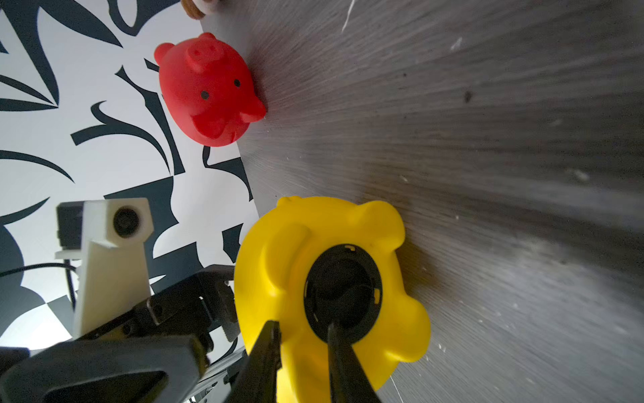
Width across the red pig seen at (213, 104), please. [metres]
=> 0.096 m
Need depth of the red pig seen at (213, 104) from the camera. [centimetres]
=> 23.7 cm
